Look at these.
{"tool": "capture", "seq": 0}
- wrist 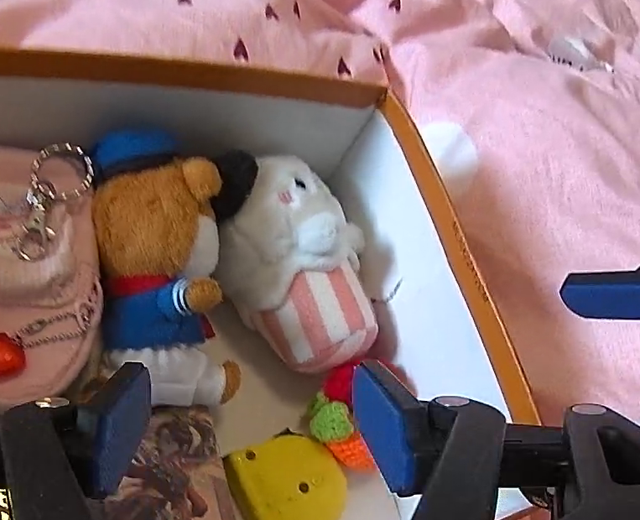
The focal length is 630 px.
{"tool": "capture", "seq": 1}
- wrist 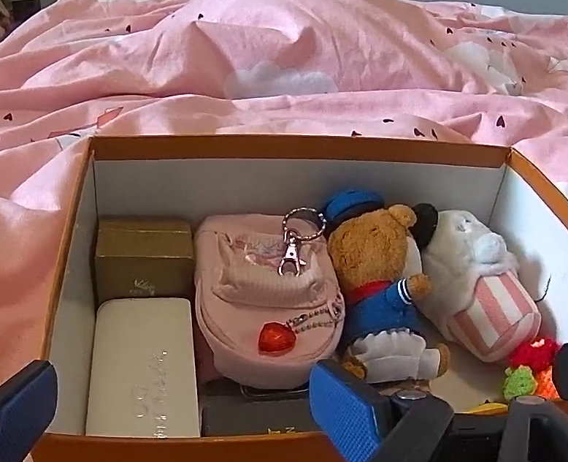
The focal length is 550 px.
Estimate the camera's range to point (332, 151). 34.9 centimetres
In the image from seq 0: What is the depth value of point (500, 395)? 25.4 centimetres
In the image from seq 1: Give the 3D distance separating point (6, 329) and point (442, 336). 28.0 centimetres
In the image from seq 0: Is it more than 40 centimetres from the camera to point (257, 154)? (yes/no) no
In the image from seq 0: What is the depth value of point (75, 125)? 26.8 centimetres
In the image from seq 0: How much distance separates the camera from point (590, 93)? 43.7 centimetres
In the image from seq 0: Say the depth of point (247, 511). 26.8 centimetres
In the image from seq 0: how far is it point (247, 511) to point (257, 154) 18.0 centimetres
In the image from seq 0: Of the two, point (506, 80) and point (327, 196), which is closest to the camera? point (327, 196)
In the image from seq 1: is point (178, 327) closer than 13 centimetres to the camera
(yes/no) no
